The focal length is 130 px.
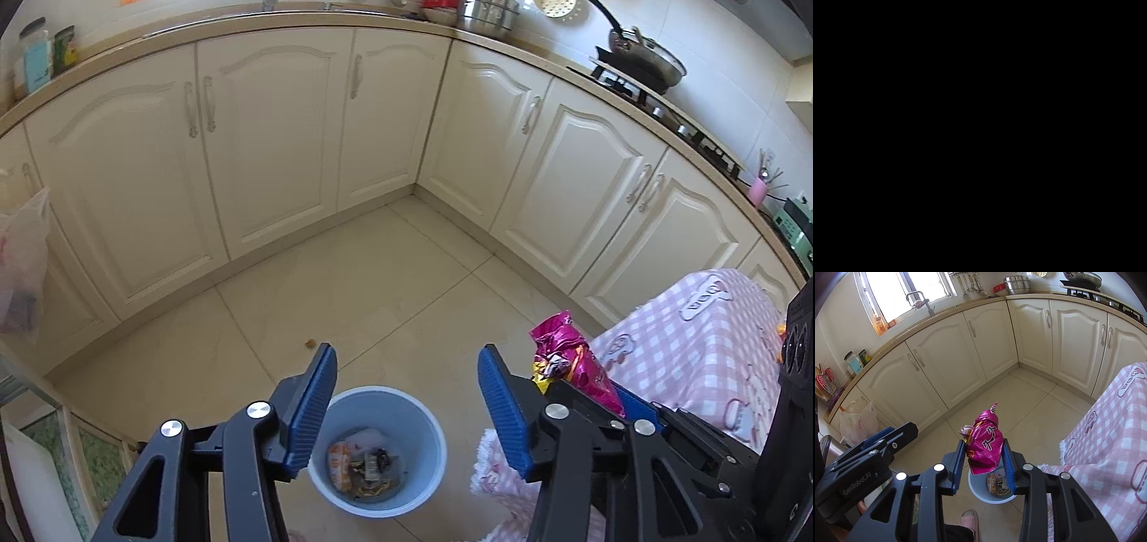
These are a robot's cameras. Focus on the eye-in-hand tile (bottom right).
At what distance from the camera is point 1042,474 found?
0.070 meters

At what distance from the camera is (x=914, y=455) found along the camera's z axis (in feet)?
3.203

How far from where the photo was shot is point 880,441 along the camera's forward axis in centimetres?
7.7

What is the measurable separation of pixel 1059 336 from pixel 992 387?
786 mm

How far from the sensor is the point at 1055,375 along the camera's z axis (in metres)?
0.968

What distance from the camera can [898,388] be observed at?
0.726 meters

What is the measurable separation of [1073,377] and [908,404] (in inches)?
50.85

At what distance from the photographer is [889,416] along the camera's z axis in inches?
30.52

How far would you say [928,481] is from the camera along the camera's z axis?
0.209ft

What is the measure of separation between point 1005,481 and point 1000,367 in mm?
978

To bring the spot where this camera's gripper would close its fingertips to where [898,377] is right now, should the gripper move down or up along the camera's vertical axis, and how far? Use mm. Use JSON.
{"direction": "up", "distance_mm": 253}

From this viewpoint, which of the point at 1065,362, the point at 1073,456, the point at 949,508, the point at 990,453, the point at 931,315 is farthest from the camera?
the point at 931,315

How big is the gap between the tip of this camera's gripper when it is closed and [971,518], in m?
0.698

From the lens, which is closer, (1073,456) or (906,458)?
(1073,456)

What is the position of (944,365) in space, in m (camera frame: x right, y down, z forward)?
(-0.270, -0.321, 0.848)

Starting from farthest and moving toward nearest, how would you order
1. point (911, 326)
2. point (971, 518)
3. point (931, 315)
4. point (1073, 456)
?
1. point (911, 326)
2. point (931, 315)
3. point (971, 518)
4. point (1073, 456)

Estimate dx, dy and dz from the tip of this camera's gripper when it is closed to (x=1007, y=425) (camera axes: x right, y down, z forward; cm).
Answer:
(18.3, 6.7, 79.9)

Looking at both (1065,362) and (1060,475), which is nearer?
(1060,475)

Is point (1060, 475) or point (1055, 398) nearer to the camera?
point (1060, 475)

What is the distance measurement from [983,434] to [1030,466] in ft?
0.169

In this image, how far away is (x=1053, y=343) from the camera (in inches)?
30.44

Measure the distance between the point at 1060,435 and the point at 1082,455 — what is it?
64.2cm

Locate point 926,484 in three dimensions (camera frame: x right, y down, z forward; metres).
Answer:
(-0.033, 0.043, 0.060)

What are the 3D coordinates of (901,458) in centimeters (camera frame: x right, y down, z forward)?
(-78.6, 45.2, 99.4)

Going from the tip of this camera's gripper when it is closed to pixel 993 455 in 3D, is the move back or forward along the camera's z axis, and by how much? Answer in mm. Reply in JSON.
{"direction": "back", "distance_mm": 26}

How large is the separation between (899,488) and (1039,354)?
120.3cm

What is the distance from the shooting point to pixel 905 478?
0.203ft
